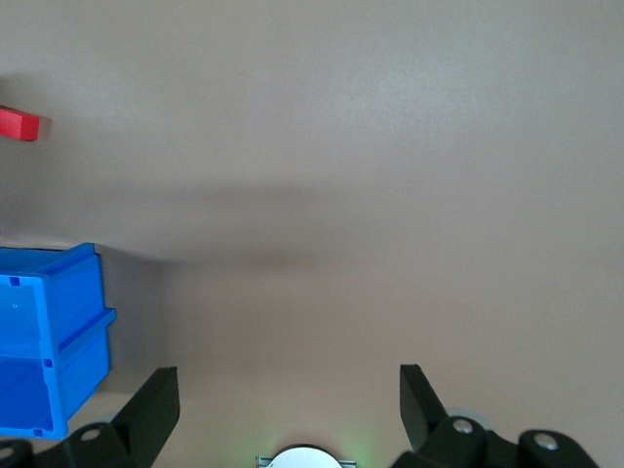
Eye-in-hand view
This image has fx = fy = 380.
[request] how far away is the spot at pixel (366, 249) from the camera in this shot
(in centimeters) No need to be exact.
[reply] 59 cm, roughly.
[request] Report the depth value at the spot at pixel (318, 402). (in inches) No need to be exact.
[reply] The camera is 26 in from the spot at pixel (318, 402).
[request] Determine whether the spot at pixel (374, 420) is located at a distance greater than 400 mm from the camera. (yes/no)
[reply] Yes.
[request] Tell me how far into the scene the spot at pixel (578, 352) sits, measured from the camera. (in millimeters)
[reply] 607 mm or so.
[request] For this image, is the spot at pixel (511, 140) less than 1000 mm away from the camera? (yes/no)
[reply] Yes.
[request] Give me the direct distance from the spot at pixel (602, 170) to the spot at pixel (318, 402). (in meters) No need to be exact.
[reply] Roughly 0.57 m in a straight line.
